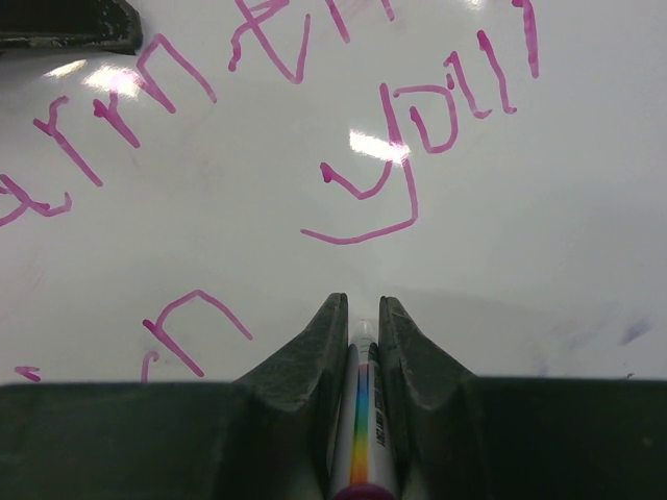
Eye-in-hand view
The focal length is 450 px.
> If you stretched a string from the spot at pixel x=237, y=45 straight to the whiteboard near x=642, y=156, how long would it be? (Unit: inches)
Roughly 6.5 inches in a straight line.
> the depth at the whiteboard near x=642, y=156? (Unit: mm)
175 millimetres from the camera.
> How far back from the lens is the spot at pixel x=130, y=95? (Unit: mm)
Looks like 164 millimetres.
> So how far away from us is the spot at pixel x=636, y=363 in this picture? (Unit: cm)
19.6 centimetres or so.
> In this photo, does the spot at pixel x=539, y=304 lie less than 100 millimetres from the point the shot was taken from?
No
